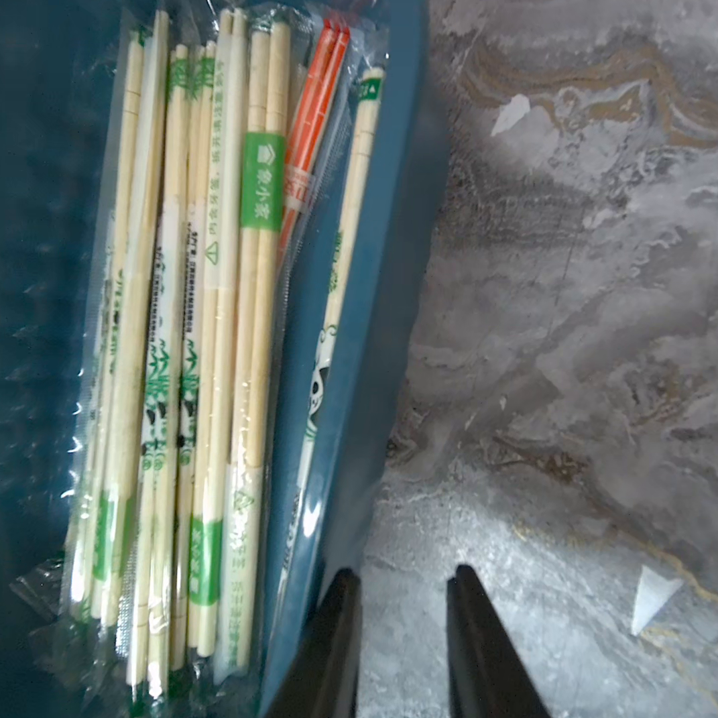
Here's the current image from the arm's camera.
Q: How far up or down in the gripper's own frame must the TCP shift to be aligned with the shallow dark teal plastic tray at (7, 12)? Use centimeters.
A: up: 11.1 centimeters
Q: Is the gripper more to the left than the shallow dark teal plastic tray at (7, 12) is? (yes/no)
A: no
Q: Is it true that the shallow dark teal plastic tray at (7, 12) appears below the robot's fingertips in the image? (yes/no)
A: no
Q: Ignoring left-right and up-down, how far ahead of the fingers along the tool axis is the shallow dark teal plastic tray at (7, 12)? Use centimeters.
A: around 10.9 centimeters
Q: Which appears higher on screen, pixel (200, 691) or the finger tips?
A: the finger tips
